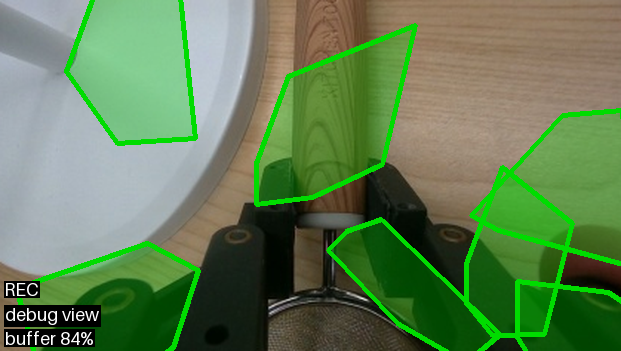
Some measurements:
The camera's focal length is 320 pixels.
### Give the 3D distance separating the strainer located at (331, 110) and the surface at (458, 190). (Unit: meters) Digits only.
0.049

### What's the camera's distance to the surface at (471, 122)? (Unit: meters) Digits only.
0.103

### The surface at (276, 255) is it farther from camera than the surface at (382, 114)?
No.

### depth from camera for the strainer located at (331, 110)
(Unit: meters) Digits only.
0.087

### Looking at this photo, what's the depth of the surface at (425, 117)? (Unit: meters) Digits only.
0.107

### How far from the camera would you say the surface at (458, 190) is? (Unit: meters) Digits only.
0.102

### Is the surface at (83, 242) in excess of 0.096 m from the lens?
Yes.

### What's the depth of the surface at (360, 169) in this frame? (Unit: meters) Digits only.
0.088

